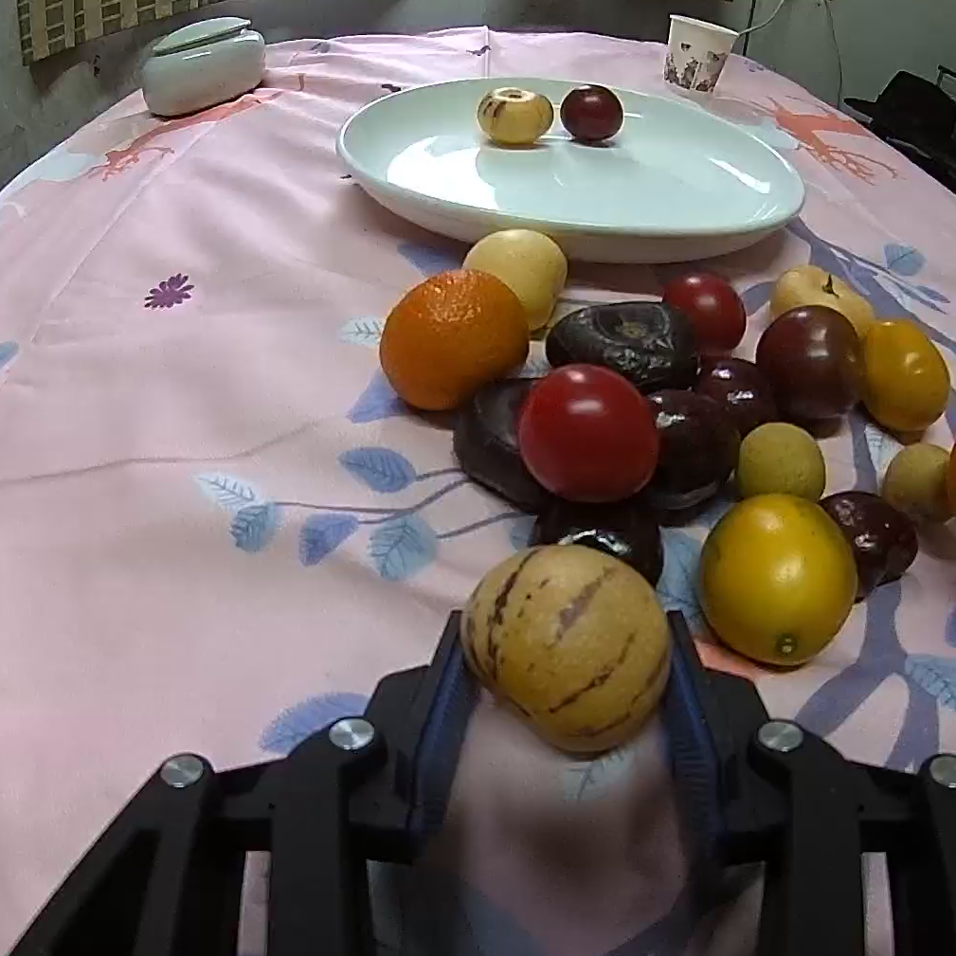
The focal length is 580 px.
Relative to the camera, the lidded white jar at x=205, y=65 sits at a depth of 37.5 centimetres.
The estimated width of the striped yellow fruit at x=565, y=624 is 3.9 centimetres.
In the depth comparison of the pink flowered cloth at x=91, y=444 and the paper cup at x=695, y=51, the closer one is the pink flowered cloth.
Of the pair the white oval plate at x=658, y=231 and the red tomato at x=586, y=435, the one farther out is the white oval plate.
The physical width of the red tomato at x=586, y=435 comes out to 3.1 centimetres.
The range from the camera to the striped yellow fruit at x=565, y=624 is 9.3 centimetres.
